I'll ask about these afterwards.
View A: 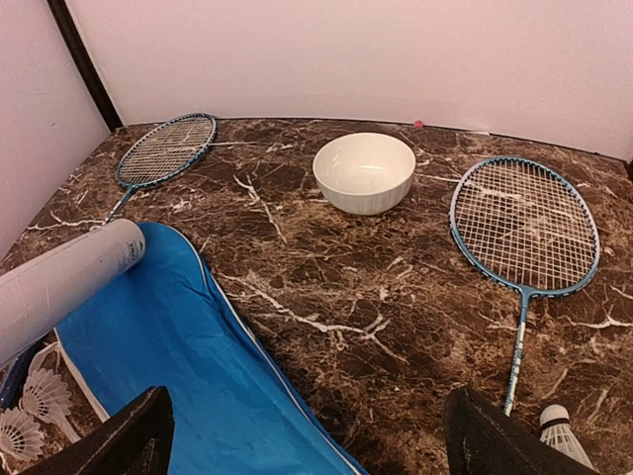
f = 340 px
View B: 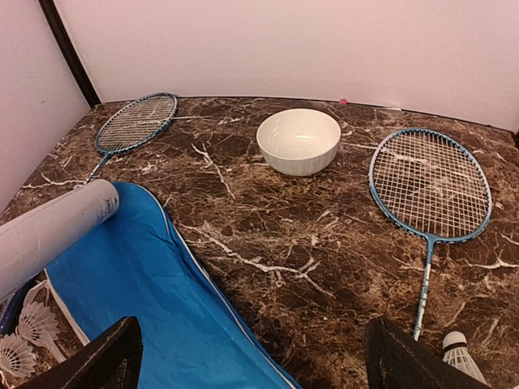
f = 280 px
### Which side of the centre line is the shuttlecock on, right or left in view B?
Right.

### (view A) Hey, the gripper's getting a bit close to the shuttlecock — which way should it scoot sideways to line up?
Right.

